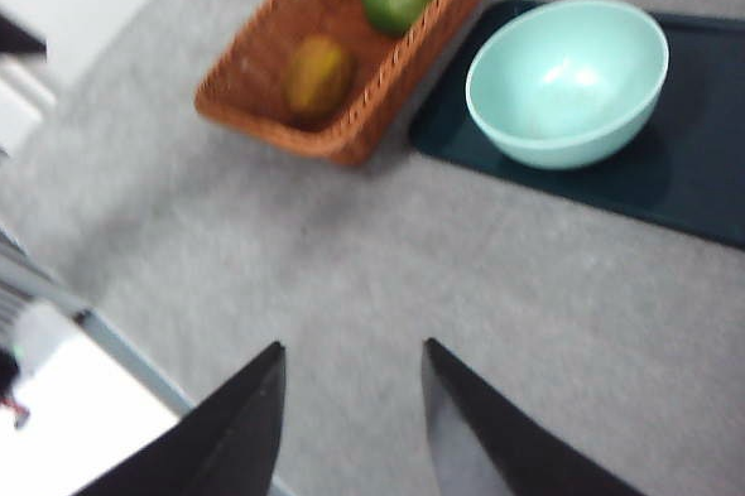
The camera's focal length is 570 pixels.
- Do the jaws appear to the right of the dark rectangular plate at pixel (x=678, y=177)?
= nope
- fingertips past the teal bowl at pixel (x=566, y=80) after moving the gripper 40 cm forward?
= yep
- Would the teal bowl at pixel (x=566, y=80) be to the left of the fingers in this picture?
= nope
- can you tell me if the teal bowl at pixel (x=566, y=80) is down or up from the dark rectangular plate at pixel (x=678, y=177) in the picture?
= up
